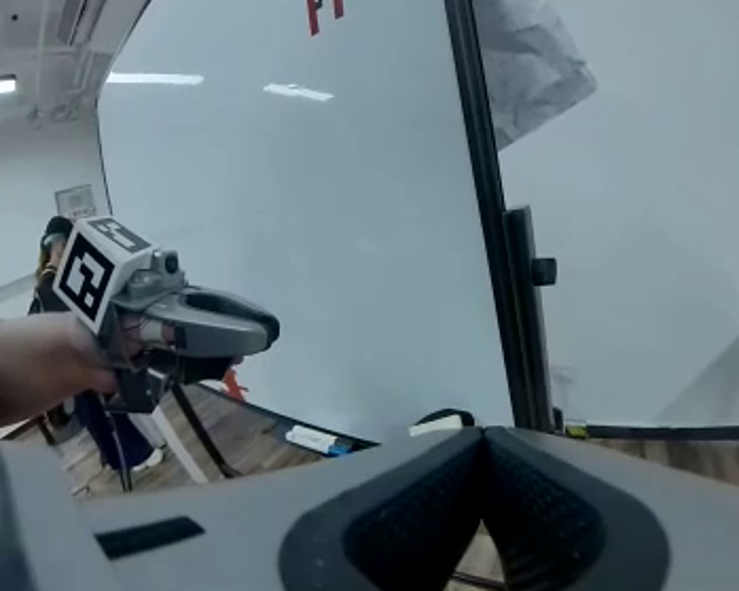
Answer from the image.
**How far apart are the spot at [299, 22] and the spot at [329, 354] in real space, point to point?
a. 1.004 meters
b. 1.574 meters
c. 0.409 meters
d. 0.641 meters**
c. 0.409 meters

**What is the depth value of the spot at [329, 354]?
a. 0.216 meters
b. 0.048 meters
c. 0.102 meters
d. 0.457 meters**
d. 0.457 meters

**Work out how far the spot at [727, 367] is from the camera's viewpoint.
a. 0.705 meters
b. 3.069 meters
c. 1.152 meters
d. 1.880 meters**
a. 0.705 meters

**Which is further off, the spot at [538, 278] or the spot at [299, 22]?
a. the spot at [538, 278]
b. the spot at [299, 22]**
b. the spot at [299, 22]

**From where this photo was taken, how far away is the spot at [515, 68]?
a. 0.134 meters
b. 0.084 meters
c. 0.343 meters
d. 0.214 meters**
d. 0.214 meters

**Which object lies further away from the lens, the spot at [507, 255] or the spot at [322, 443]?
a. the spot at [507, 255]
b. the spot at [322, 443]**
b. the spot at [322, 443]

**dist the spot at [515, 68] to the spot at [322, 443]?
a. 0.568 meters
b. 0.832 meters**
a. 0.568 meters

